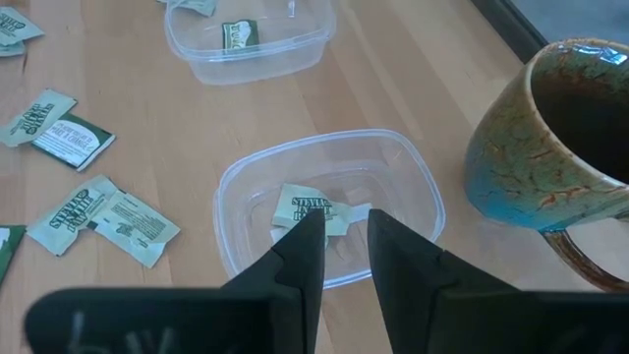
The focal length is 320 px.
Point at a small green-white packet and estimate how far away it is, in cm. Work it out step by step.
Location: (73, 141)
Edge pixels: (61, 161), (84, 120)
Apparent span = √((84 − 61)² + (161 − 120)²) = 47 px
True span ≈ 3.9 cm
Depth = focal length × true span ÷ apparent span = 320 × 3.9 ÷ 47 = 26.6 cm
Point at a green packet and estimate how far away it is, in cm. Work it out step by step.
Location: (241, 37)
Edge pixels: (223, 36), (258, 32)
Apparent span = √((258 − 223)² + (36 − 32)²) = 35 px
True span ≈ 3.6 cm
Depth = focal length × true span ÷ apparent span = 320 × 3.6 ÷ 35 = 32.9 cm
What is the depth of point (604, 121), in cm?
21.6
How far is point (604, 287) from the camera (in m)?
0.200
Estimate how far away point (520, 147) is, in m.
0.178
